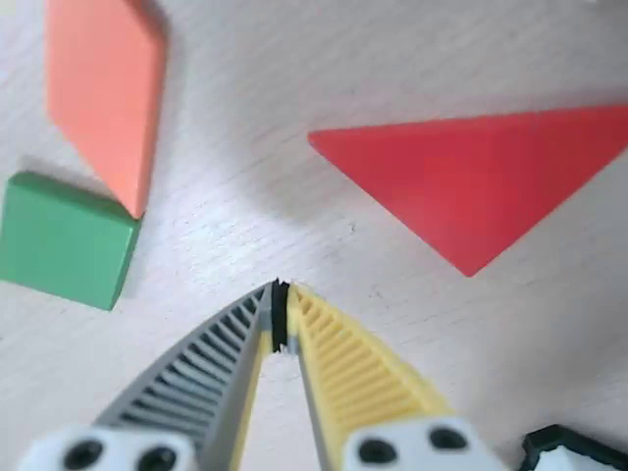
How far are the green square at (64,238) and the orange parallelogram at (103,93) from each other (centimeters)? Roughly 4.5 centimetres.
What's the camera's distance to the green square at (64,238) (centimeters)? Roughly 12.8 centimetres.
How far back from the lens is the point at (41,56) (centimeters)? Roughly 11.1 centimetres.
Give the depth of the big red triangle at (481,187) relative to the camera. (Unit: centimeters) Roughly 12.8 centimetres.
